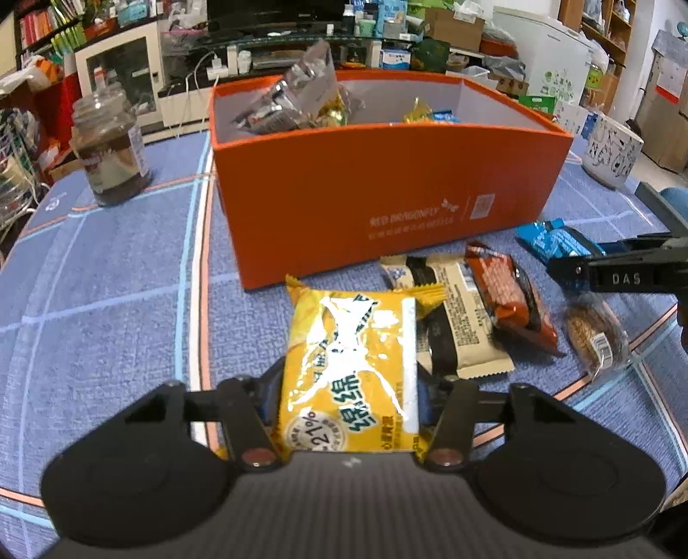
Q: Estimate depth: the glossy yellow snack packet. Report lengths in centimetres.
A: 11.7
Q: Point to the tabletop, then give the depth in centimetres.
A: column 108, row 310, 18.8 centimeters
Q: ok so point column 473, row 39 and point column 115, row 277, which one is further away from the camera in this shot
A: point column 473, row 39
